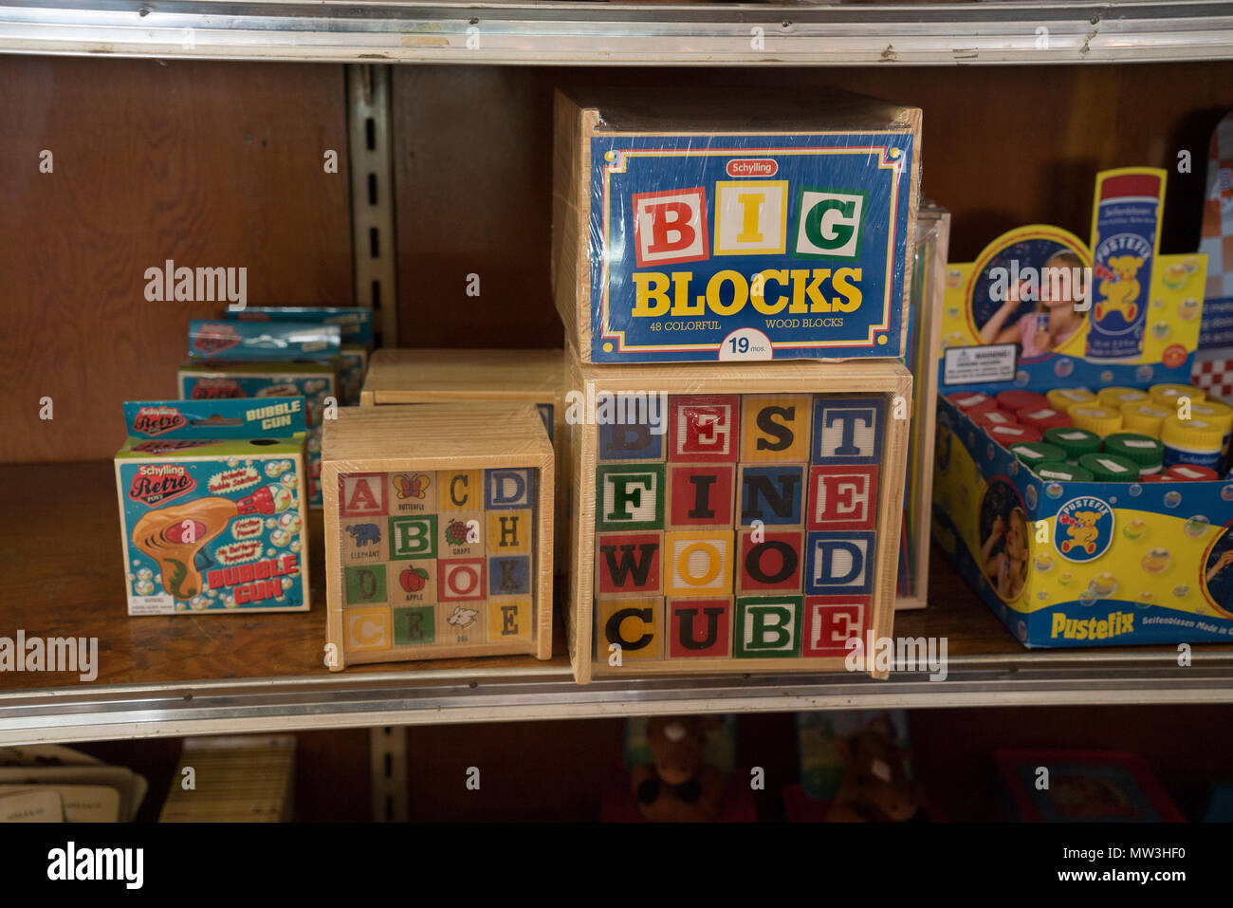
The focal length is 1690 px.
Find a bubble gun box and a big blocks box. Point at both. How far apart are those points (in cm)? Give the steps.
Bubble gun box: pixel (214, 508), depth ≈ 115.6 cm
Big blocks box: pixel (732, 223), depth ≈ 105.4 cm
Offset across the image ≈ 39.0 cm
Depth offset = 115.6 - 105.4 = 10.2 cm
Distance = √(offset across the image² + depth offset²) = √(39.0² + 10.2²) = 40.3 cm
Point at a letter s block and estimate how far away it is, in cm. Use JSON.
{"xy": [776, 427], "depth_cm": 110.7}
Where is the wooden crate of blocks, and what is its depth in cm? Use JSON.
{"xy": [734, 513], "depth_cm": 112.2}
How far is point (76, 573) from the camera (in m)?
1.223
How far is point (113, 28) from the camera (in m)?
1.014
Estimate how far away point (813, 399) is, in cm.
110.2
